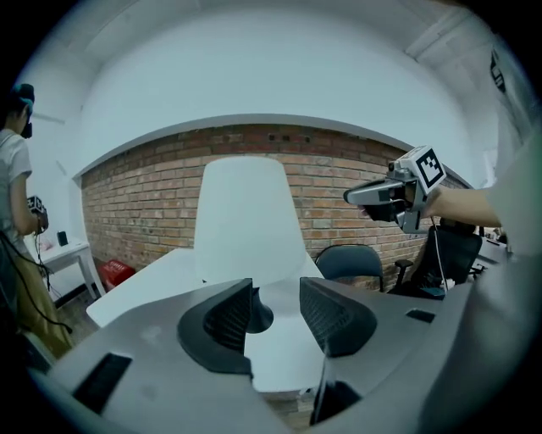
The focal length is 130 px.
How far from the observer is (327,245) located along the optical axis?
27.81 inches

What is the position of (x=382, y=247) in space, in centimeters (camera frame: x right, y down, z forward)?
(78.1, 21.9, 72.8)

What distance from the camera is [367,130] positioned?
507 mm

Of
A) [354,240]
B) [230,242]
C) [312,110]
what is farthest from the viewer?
[354,240]

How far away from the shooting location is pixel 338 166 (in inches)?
25.44

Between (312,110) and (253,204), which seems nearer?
(253,204)

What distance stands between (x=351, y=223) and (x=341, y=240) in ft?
0.391

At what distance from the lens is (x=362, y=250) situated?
0.643 meters

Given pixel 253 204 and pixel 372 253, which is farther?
pixel 372 253

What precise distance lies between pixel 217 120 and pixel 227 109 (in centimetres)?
7.9

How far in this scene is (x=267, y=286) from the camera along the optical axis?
0.414 metres

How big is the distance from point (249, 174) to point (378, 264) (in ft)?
2.839

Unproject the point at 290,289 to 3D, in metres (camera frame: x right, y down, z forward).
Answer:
(0.061, 0.250, 0.399)

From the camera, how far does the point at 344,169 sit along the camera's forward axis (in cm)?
64.9

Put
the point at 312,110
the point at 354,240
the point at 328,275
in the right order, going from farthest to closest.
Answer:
1. the point at 354,240
2. the point at 328,275
3. the point at 312,110

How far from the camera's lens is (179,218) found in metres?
0.658

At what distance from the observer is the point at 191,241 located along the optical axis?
0.679 m

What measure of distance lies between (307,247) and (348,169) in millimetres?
510

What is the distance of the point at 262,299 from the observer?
1.156 feet

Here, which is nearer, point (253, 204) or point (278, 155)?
point (253, 204)

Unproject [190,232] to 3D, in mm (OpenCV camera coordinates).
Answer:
(-474, 96, 671)

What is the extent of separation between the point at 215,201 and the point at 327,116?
63.5cm

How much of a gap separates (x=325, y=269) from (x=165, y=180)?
105.0cm
